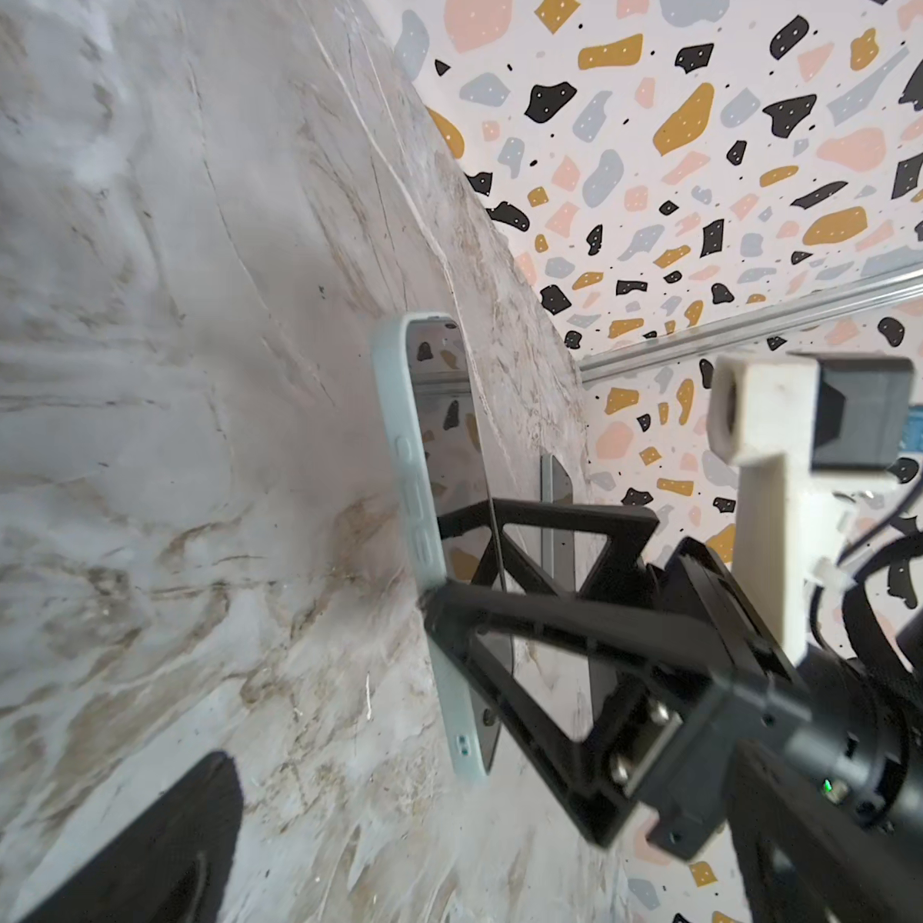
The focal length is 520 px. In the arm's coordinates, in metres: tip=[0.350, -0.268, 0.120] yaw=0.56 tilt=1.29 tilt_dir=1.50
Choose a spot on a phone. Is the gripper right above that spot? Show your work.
Phone: pixel (421, 363)
Spot straight below the gripper: (99, 776)
Error right in the picture ≈ 0.010 m
Error up in the picture ≈ 0.103 m
Picture right, in the arm's axes = (cos(yaw), sin(yaw)) = (cos(0.56), sin(0.56)) = (0.847, 0.531)
Picture up, in the arm's axes = (-sin(yaw), cos(yaw)) = (-0.531, 0.847)
Move = error right * picture right + error up * picture up = 0.010 * (0.847, 0.531) + 0.103 * (-0.531, 0.847) = (-0.046, 0.093) m
New position = tip + move = (0.350, -0.268) + (-0.046, 0.093) = (0.304, -0.175) m
Length of the move = sqrt((-0.046)^2 + 0.093^2) = 0.104 m
Lined up (within 0.02 m)? 0.104 >= 0.02, so no
